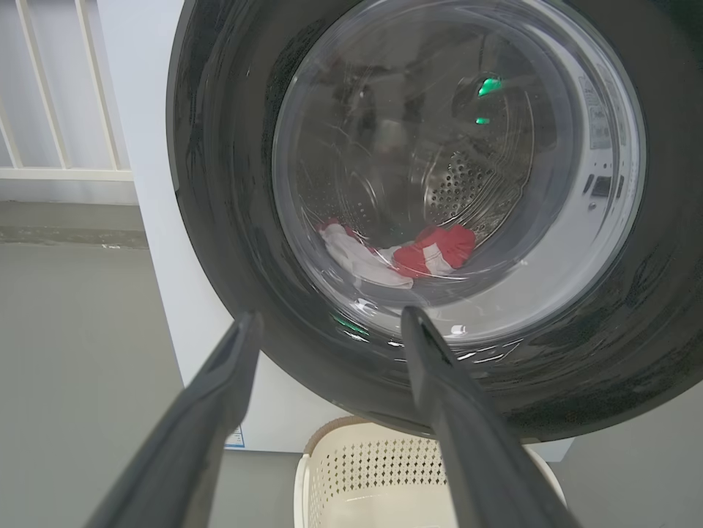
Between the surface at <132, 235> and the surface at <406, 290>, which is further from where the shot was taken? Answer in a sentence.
That's the surface at <132, 235>.

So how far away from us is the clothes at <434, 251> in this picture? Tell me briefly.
Estimated at 457 mm.

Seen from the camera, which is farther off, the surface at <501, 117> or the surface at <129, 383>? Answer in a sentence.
The surface at <129, 383> is deeper.

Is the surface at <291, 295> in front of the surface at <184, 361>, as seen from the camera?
Yep

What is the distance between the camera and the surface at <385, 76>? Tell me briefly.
Maybe 342 mm.

